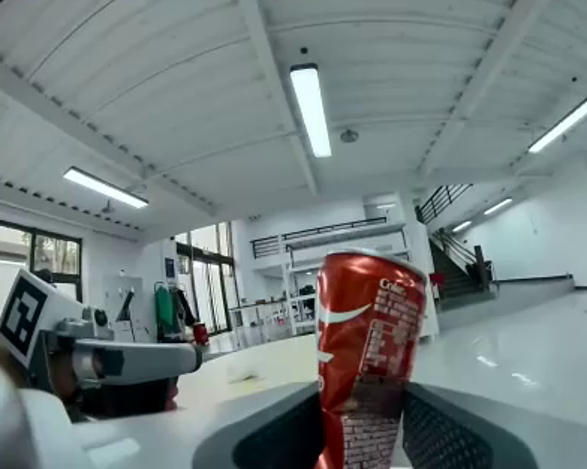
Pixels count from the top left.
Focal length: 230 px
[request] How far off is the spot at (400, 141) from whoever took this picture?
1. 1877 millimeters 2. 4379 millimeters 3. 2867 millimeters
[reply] 3
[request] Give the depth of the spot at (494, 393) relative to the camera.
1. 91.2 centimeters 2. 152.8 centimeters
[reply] 1
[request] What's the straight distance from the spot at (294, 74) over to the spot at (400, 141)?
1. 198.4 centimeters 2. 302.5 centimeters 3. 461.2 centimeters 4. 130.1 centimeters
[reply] 1
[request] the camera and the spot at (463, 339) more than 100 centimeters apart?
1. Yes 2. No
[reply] 1
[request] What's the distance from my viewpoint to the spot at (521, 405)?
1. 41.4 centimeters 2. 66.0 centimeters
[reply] 2
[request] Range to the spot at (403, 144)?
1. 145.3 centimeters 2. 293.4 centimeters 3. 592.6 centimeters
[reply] 2
